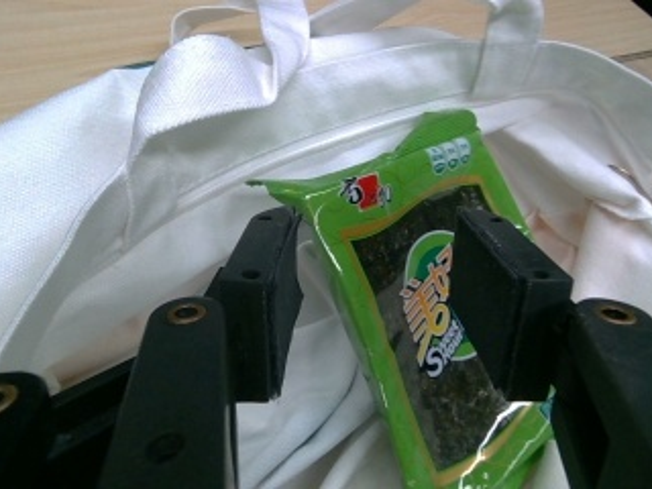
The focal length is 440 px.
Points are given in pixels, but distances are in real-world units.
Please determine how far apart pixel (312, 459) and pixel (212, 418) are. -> 11.6 cm
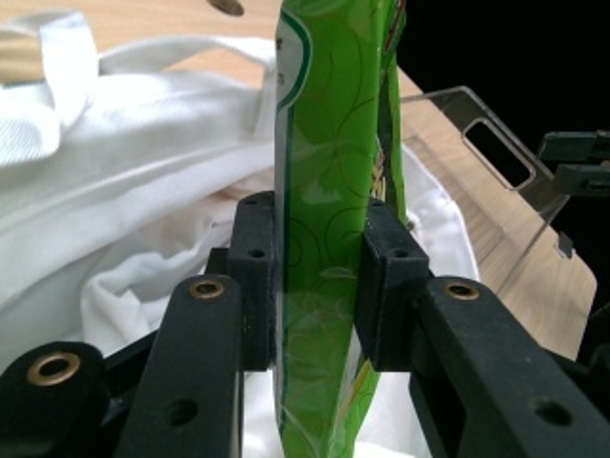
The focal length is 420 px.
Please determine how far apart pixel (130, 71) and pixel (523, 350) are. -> 20.3 cm
